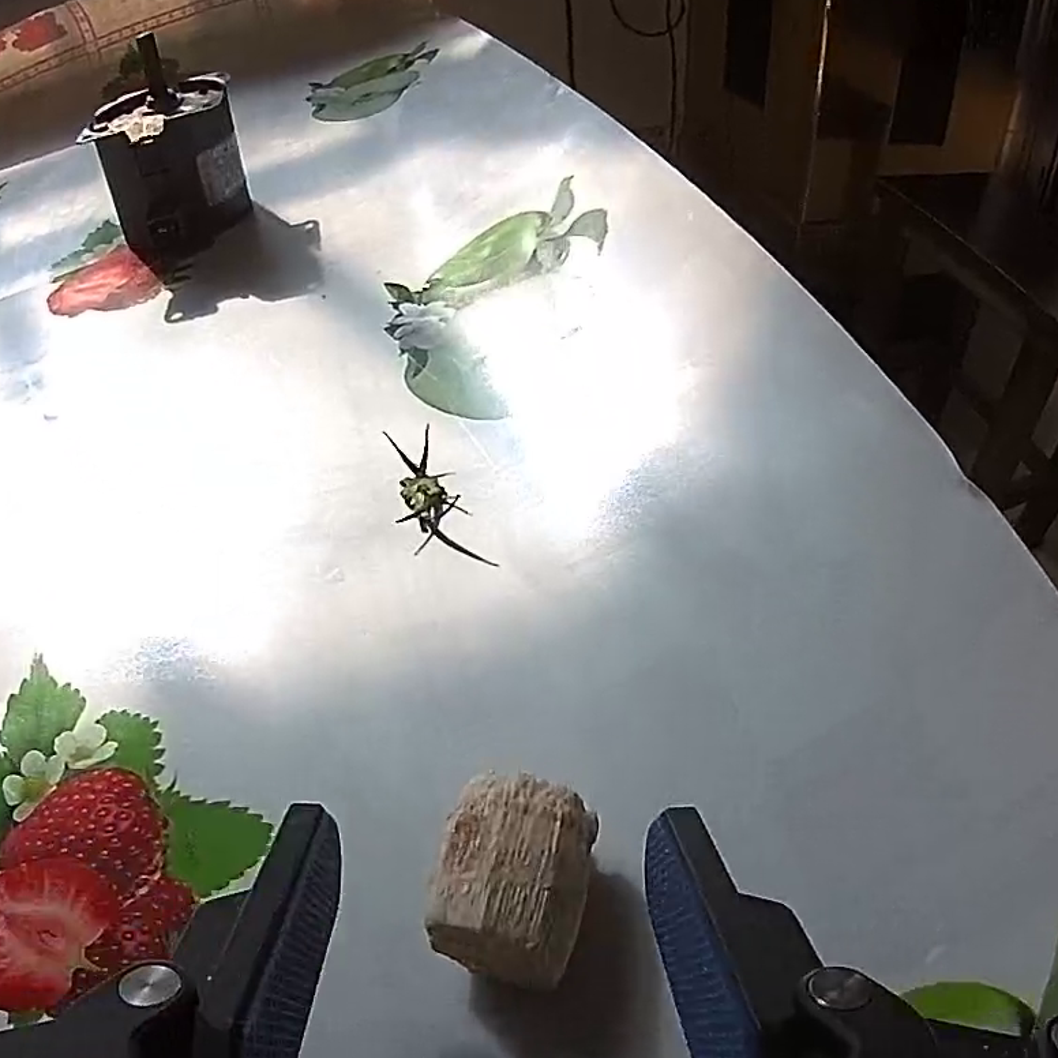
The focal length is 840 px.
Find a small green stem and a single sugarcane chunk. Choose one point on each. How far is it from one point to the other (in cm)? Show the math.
Small green stem: pixel (427, 492), depth: about 20.7 cm
Single sugarcane chunk: pixel (511, 897), depth: about 12.1 cm
Offset in the image plane: about 7.5 cm
Depth offset = 20.7 - 12.1 = 8.6 cm
Total distance = sqrt(offset in the image plane^2 + depth offset^2) = sqrt(7.5^2 + 8.6^2) = 11.4 cm
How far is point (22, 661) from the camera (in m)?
0.185
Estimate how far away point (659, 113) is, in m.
1.244
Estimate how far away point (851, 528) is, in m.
0.157
